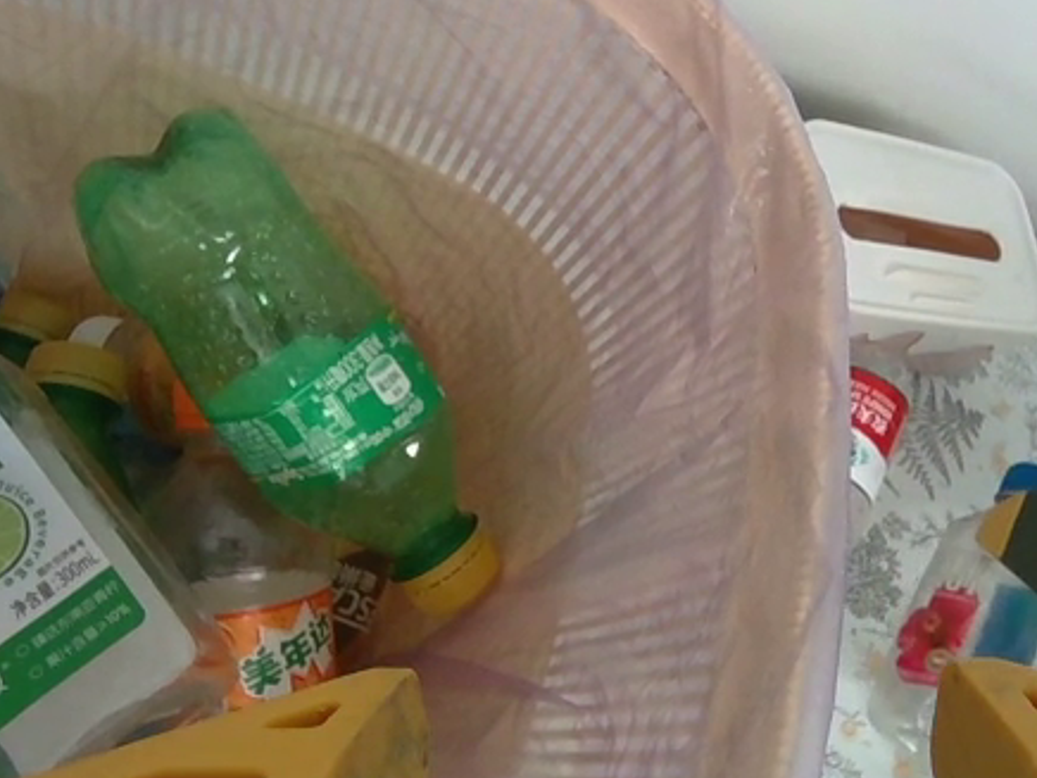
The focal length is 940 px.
Looking at this picture, how long is the green bottle at pixel [293, 355]? Answer in cm. A rough figure will do. Don't use digits. Answer: Sixteen centimetres.
Grasp planning: width of the green bottle at pixel [293, 355]? Answer in cm. A rough figure will do. Don't use digits. Answer: Six centimetres.
I'd like the distance from the camera to the bin at pixel [531, 122]. Answer in cm. A rough figure will do. Don't use digits. Answer: Twenty-six centimetres.
